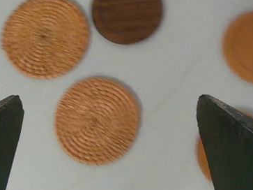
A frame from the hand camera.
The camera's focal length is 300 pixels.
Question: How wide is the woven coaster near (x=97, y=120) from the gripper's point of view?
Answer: 3.9 in.

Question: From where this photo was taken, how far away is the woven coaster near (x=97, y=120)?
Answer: 13.8 in.

